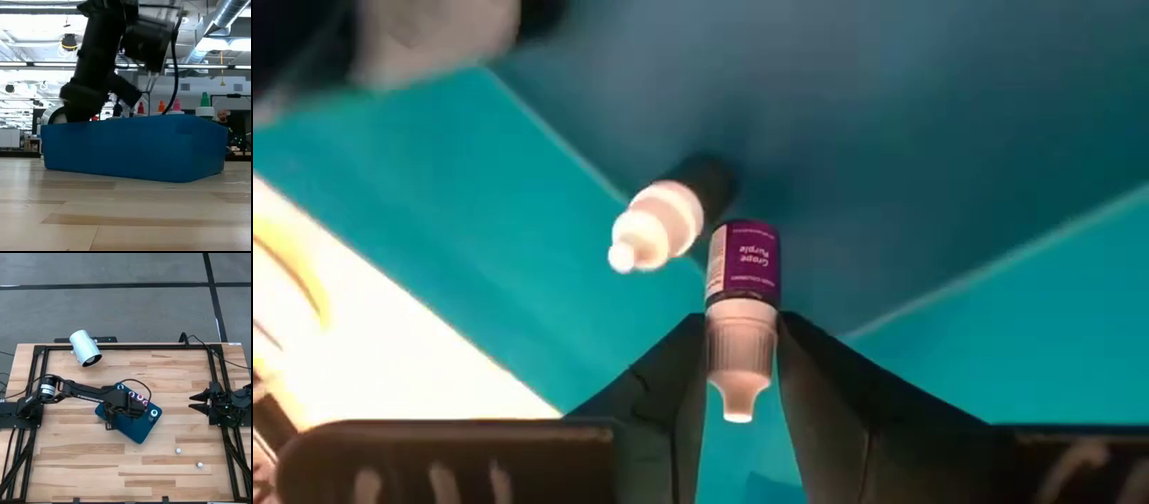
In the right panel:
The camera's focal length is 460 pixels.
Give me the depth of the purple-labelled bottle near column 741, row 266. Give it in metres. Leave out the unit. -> 0.105
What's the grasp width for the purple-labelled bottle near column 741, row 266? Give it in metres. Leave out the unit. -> 0.016
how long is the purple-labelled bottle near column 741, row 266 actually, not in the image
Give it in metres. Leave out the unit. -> 0.047
